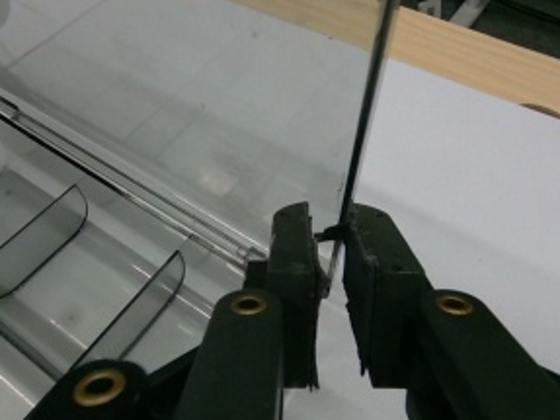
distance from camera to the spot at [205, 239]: 0.151 meters.
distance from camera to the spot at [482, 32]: 1.377 meters.
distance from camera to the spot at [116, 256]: 0.193 meters.
